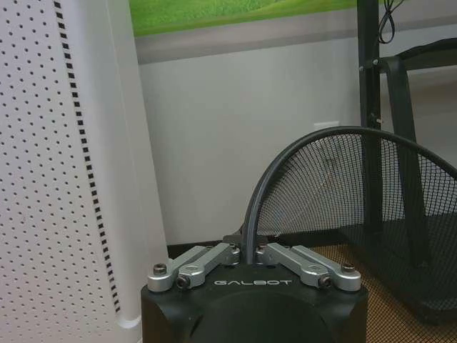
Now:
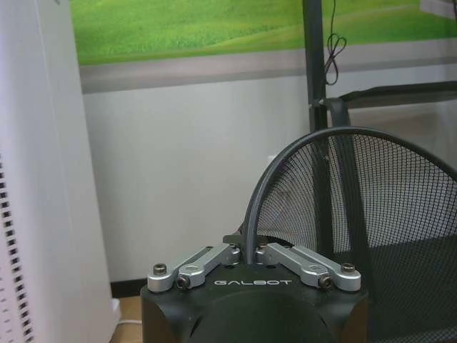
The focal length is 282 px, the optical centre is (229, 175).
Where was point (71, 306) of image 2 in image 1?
[140, 258]
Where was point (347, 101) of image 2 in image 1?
[406, 58]
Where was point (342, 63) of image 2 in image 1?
[399, 21]
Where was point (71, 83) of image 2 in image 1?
[129, 51]
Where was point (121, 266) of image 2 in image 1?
[172, 232]
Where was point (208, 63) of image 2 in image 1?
[253, 28]
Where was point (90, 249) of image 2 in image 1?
[150, 209]
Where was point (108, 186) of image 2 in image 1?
[158, 155]
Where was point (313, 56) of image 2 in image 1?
[367, 13]
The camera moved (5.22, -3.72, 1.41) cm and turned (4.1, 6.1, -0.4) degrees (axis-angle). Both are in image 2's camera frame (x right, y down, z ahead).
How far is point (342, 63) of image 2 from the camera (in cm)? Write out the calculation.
In image 1: (399, 21)
Lens distortion: small
Corrected for the turn = (399, 21) rotated by (-4.1, -6.1, 0.4) degrees = (356, 55)
Parallax in x = 356 - 342 = 14 px
Pixels from centre = 356 - 229 = 127 px
Depth = (focal length × move right - pixels from centre × move ahead) / parallax = (282 × 5.22 - 127 × 1.41) / 14 = (1472.04 - 179.07) / 14 = 1292.97 / 14 = 92.4 cm
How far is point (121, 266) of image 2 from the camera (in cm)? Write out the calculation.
In image 1: (172, 232)
Lens distortion: small
Corrected for the turn = (172, 232) rotated by (-4.1, -6.1, 0.4) degrees = (138, 255)
Parallax in x = 138 - 121 = 17 px
Pixels from centre = 138 - 229 = -91 px
Depth = (focal length × move right - pixels from centre × move ahead) / parallax = (282 × 5.22 - (-91) × 1.41) / 17 = (1472.04 - (-128.31)) / 17 = 1600.35 / 17 = 94.1 cm
